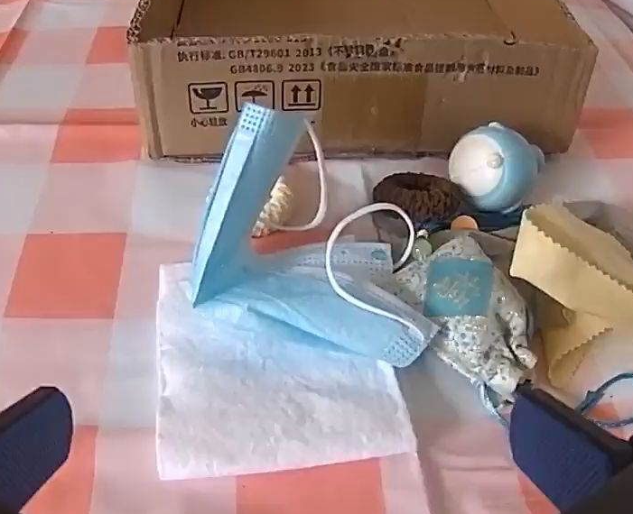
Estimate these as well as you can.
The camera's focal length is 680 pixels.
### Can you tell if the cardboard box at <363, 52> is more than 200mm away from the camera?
Yes.

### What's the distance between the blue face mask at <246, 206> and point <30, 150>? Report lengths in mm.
175mm

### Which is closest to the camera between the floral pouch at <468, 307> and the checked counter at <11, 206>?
The floral pouch is in front.

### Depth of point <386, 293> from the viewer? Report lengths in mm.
About 270mm.

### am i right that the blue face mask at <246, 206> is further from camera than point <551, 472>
Yes.

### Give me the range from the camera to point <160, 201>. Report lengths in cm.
34.3cm.

